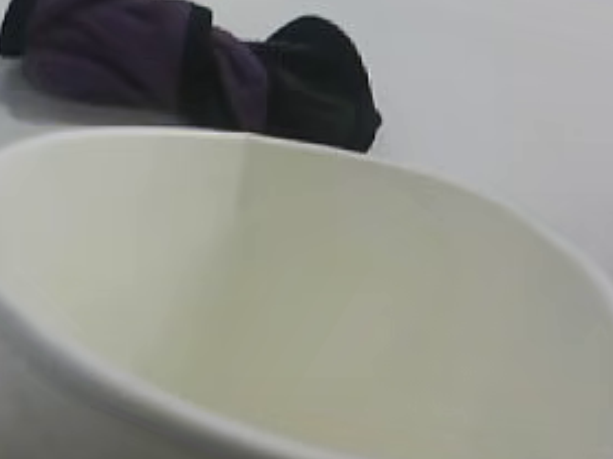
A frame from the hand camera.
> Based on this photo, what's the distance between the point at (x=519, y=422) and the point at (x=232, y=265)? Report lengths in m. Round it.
approx. 0.04m
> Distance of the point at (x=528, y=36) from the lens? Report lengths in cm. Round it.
approx. 40cm
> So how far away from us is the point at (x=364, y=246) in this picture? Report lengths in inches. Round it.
approx. 5in
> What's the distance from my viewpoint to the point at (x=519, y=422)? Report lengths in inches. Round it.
approx. 4in
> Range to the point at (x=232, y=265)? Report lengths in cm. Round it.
approx. 13cm
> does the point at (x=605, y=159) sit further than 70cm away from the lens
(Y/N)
N
